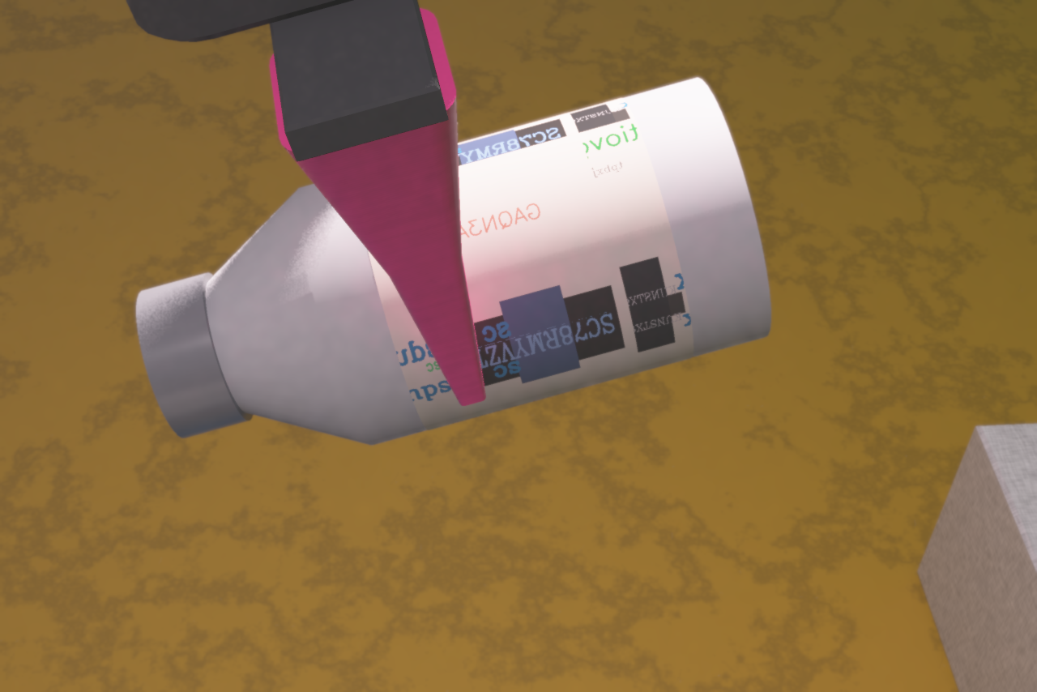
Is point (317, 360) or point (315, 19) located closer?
point (315, 19)

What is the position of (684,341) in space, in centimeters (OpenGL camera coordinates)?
(3.1, 0.1, -27.2)

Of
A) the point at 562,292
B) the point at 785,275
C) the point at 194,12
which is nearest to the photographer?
the point at 194,12

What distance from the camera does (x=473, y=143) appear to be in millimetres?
276

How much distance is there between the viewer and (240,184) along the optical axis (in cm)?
212.3

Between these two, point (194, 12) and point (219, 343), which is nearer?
point (194, 12)

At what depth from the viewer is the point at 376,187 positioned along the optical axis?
202 mm

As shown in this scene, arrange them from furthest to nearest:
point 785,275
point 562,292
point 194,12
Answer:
point 785,275
point 562,292
point 194,12

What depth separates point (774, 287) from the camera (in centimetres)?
202.0

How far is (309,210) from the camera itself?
0.880 ft

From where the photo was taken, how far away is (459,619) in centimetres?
161.5

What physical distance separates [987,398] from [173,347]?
1751mm

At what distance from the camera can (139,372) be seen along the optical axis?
1853mm

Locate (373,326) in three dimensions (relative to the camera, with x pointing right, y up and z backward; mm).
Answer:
(-26, 4, -260)

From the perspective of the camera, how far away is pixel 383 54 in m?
0.190

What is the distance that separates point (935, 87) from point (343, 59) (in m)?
2.323

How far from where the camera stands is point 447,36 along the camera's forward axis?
7.918 feet

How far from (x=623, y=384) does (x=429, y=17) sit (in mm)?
1682

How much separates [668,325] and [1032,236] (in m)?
1.995

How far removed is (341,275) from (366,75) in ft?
0.251

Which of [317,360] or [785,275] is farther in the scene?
[785,275]

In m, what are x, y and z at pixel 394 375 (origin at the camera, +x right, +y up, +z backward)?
(-0.022, -0.005, -0.264)

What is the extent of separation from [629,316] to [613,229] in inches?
0.64
